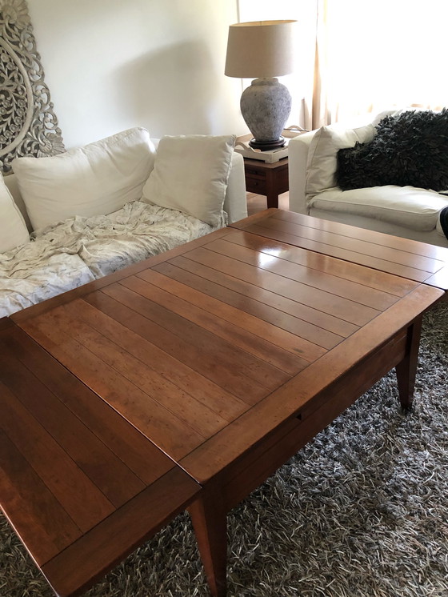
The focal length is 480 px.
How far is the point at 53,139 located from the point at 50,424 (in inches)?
82.4

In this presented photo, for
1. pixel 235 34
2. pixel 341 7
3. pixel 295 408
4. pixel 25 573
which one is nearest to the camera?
pixel 295 408

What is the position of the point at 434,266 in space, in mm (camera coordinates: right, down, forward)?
(730, -109, 1671)

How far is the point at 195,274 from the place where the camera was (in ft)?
5.86

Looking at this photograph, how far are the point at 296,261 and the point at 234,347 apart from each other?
59 centimetres

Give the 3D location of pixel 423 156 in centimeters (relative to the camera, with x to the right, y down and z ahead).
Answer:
(103, -73, 248)

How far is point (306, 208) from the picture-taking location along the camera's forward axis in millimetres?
2803

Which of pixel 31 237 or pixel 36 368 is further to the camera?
pixel 31 237

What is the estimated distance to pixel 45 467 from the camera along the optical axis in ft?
3.40

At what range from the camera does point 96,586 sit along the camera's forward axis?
1.28 metres

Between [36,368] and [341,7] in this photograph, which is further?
[341,7]

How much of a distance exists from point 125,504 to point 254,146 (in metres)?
2.75

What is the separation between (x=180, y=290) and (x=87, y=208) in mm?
1174

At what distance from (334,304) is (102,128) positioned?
216 cm

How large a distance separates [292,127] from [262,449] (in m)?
3.05

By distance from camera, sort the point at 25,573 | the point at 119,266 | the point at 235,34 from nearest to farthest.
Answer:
the point at 25,573 < the point at 119,266 < the point at 235,34

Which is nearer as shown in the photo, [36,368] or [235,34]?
[36,368]

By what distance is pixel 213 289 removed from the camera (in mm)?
1669

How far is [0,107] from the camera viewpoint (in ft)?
8.19

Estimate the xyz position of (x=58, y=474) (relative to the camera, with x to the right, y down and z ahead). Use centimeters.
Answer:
(-35, 37, 101)

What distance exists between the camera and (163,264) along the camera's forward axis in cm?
189

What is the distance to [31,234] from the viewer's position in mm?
2520

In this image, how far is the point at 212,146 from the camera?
2.55m
